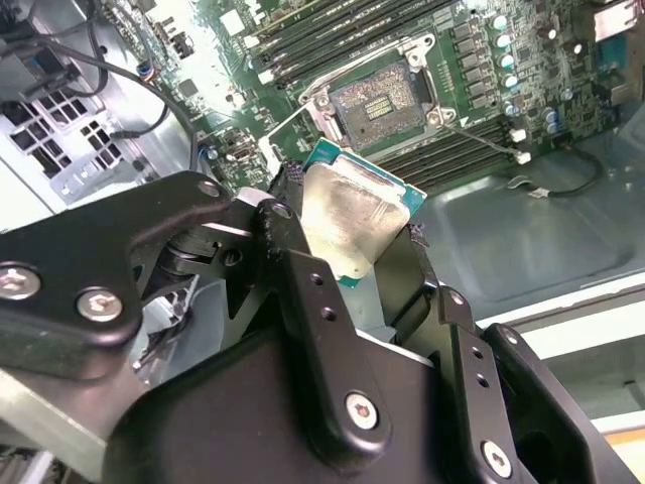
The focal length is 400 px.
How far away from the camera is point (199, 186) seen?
103 mm

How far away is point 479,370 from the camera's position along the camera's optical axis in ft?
0.289

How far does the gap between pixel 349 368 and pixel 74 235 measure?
0.053 meters

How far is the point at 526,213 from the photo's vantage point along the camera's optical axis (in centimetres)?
28.5

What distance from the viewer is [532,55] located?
0.274 m

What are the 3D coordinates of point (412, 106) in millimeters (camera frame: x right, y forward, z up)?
(68, 294, 98)

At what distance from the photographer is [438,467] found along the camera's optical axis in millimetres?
68

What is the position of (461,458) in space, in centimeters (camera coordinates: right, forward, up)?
(2.3, 6.5, -3.6)

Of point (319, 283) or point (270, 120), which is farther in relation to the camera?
point (270, 120)

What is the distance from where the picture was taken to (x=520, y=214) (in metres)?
0.287

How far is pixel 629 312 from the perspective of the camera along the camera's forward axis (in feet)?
0.686

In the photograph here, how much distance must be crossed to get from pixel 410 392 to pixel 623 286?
0.182m

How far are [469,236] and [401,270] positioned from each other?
17.2 centimetres

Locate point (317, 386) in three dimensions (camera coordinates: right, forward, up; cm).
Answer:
(0.0, 6.3, -2.3)

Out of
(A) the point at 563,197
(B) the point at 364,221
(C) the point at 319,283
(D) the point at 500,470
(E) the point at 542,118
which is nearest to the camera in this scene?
(D) the point at 500,470

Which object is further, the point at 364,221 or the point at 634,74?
the point at 634,74

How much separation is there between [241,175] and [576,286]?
250mm

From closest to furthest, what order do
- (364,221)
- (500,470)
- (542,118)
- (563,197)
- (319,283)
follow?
(500,470) → (319,283) → (364,221) → (563,197) → (542,118)

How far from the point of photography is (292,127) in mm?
308

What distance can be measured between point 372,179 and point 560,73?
0.751 ft

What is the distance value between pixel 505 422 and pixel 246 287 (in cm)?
6.8

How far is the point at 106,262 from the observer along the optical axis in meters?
0.068

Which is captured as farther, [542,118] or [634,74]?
[542,118]
